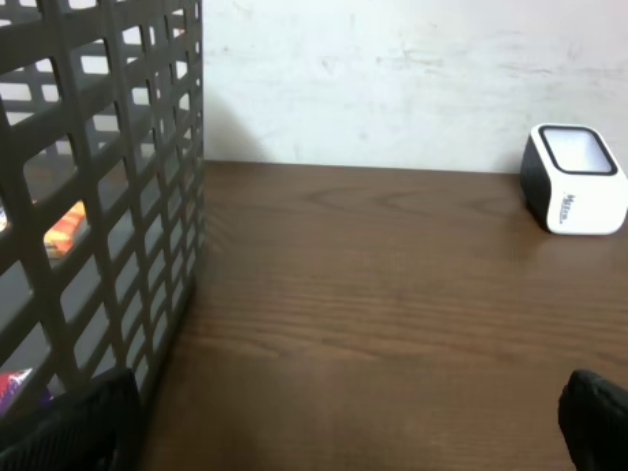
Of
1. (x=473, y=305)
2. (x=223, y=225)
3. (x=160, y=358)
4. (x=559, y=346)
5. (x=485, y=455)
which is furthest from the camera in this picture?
(x=223, y=225)

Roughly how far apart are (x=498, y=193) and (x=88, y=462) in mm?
548

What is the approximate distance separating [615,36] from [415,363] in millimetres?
460

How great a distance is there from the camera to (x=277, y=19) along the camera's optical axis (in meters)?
0.501

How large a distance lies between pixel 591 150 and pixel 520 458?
359 millimetres

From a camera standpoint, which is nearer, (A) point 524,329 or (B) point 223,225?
(A) point 524,329

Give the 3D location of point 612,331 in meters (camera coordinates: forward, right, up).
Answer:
(0.339, 0.242, -0.078)

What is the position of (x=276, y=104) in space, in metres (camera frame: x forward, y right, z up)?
(0.553, -0.045, 0.162)

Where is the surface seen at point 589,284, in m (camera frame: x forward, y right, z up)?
(0.391, 0.255, -0.046)

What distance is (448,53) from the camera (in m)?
0.509

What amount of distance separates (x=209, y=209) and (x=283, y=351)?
235 millimetres

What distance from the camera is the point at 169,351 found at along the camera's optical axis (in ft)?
1.074

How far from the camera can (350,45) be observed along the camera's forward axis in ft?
1.669

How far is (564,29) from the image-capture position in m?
0.485

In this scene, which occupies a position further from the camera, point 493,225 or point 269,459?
point 493,225

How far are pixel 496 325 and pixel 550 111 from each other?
336 millimetres

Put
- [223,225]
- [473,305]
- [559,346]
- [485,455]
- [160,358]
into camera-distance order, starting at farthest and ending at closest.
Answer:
[223,225]
[473,305]
[559,346]
[160,358]
[485,455]

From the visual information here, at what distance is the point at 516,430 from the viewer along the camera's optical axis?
0.876 feet

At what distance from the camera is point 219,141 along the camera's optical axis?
0.585m

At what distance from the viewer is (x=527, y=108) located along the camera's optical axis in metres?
0.538

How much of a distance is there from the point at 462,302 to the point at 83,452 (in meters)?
0.334

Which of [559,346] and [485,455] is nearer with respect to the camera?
[485,455]

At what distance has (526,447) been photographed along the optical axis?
25.8cm
